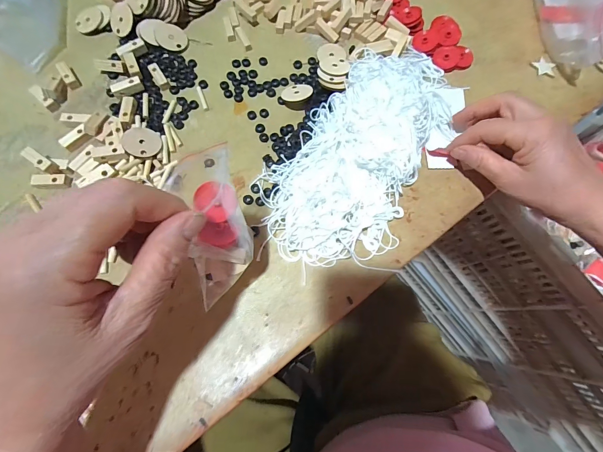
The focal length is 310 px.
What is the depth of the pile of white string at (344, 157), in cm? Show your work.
Edge pixels: (442, 70), (285, 260)
Actual span ≈ 24.5 cm
Apparent span = √((442 - 285)² + (260 - 70)²) = 246 px
Depth = focal length × actual span / apparent span = 310 × 24.5 / 246 = 30.9 cm
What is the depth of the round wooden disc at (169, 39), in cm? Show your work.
Edge pixels: (155, 37), (187, 37)
Actual span ≈ 3.7 cm
Apparent span = 187 - 155 = 32 px
Depth = focal length × actual span / apparent span = 310 × 3.7 / 32 = 35.8 cm
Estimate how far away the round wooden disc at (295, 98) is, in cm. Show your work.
Edge pixels: (280, 94), (312, 94)
Actual span ≈ 3.5 cm
Apparent span = 312 - 280 = 32 px
Depth = focal length × actual span / apparent span = 310 × 3.5 / 32 = 33.9 cm
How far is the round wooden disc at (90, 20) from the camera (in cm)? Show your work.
Edge pixels: (75, 20), (102, 20)
Actual span ≈ 3.2 cm
Apparent span = 102 - 75 = 27 px
Depth = focal length × actual span / apparent span = 310 × 3.2 / 27 = 36.7 cm
